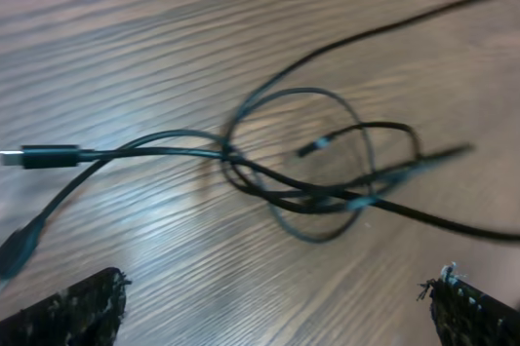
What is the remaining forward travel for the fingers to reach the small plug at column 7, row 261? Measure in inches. Around 2.7 inches forward.
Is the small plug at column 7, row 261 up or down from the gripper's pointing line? It's down in the gripper's frame.
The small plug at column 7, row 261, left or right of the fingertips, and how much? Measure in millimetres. Looks like 158 millimetres to the left.
